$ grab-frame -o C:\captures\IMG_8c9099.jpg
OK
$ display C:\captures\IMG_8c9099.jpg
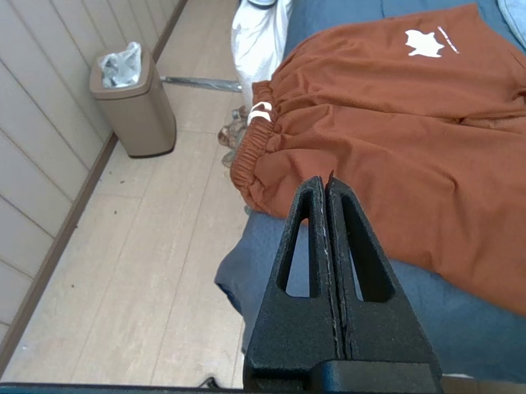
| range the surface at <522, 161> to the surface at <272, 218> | 340 mm. |
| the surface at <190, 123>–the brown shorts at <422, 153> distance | 1045 mm. |
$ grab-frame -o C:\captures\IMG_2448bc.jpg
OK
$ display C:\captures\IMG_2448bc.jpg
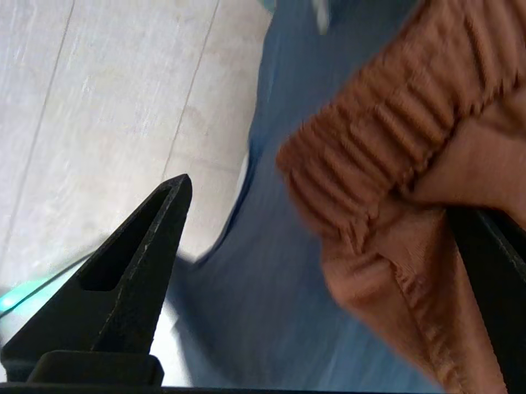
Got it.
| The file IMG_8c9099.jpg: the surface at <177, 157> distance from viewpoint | 1286 mm. |
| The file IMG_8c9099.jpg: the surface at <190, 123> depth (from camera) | 1361 mm. |
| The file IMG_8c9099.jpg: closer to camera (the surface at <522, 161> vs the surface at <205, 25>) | The surface at <522, 161>. |
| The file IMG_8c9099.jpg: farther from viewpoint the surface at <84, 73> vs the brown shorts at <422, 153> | The surface at <84, 73>. |
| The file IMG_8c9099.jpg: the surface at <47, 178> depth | 1087 mm. |
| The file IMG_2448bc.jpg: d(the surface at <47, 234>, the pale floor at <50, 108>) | 205 mm. |
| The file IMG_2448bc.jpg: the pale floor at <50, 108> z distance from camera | 593 mm. |
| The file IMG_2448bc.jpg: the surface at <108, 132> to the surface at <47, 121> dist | 89 mm. |
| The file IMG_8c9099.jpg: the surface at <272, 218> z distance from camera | 480 mm. |
